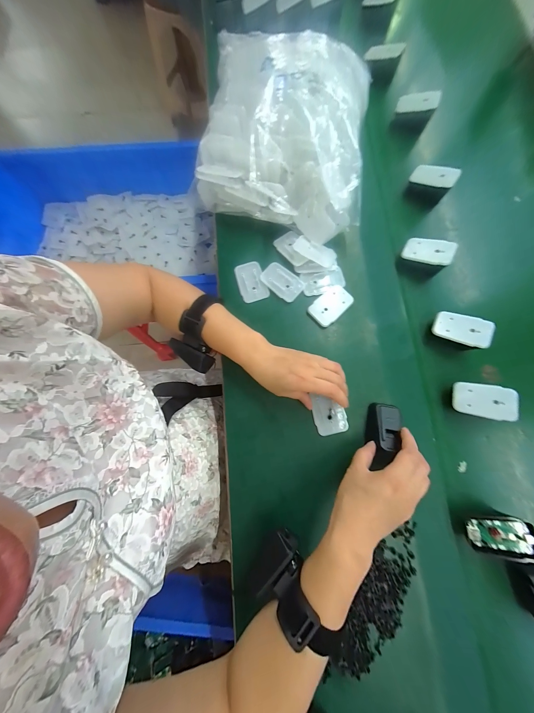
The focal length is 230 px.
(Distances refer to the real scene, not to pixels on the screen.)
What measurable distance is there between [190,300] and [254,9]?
61.4 centimetres

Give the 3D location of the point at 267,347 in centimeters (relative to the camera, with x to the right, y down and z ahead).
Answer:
(0.0, -1.2, 29.6)

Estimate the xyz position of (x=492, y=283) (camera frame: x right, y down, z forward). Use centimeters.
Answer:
(58.1, -18.8, 58.0)

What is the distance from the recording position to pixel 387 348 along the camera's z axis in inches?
13.51

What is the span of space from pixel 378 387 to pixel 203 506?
0.316 metres

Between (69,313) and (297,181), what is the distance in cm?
35.4

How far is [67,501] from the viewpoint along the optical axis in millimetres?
151

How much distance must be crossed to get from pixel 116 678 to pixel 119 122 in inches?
68.05

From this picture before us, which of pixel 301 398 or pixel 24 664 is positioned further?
pixel 301 398

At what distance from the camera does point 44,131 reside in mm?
1121

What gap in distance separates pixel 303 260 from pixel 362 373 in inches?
7.93

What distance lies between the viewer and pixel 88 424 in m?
0.195

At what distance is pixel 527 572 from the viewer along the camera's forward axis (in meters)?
0.272

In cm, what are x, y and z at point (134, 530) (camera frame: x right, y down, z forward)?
(-11.9, 15.6, 20.2)

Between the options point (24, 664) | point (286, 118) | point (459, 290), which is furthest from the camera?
point (459, 290)

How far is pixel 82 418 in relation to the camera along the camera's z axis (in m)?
0.192

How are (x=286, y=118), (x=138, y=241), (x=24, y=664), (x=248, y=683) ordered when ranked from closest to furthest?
(x=24, y=664) < (x=248, y=683) < (x=286, y=118) < (x=138, y=241)

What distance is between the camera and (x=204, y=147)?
1.106 ft

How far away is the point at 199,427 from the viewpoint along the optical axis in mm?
362

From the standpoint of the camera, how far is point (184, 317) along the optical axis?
29.9 cm

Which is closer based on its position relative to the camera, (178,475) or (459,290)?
(178,475)

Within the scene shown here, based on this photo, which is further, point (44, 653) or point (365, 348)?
point (365, 348)

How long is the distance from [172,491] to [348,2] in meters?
0.881
